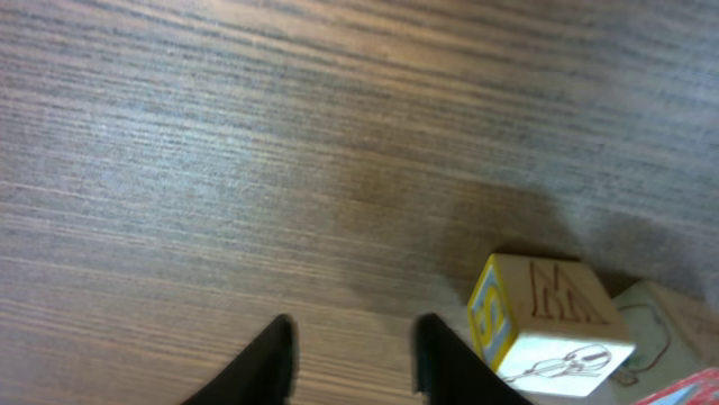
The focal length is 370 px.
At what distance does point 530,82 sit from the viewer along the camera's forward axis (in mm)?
83

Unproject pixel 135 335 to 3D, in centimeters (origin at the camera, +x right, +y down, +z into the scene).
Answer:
(-9.7, 5.7, 15.5)

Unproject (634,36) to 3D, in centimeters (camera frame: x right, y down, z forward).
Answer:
(5.8, -3.5, 7.6)

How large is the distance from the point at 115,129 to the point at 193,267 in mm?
52

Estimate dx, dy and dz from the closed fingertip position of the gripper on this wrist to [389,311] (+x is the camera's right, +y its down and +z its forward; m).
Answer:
(0.011, 0.006, 0.039)

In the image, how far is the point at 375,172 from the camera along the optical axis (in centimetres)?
10.0

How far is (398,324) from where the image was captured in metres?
0.139

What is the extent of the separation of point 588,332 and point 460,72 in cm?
7.4

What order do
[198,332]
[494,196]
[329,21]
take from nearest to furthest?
1. [329,21]
2. [494,196]
3. [198,332]

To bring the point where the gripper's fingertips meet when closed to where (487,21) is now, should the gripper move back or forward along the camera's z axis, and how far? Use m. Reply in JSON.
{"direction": "back", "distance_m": 0.019}

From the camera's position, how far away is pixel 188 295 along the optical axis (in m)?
0.136

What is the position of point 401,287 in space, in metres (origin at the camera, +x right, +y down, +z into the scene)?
(0.014, 0.029, 0.126)

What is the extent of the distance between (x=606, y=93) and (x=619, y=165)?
2.1cm

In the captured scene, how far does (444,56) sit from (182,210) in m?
0.087

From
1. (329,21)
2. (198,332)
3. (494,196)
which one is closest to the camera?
(329,21)

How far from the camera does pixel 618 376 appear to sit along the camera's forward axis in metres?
0.110

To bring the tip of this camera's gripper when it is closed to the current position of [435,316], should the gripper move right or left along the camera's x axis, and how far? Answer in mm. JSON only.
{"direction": "right", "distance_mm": 19}

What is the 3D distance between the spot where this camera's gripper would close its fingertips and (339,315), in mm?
44

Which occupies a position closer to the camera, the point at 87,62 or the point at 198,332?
the point at 87,62

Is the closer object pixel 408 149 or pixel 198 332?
pixel 408 149

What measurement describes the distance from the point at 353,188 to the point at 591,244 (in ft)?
0.244

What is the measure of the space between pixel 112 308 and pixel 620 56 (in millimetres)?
185

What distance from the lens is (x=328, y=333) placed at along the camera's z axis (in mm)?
144

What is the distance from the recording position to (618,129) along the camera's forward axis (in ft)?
0.291

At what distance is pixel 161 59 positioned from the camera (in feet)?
0.281

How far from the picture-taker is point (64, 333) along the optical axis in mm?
158

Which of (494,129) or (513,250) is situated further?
(513,250)
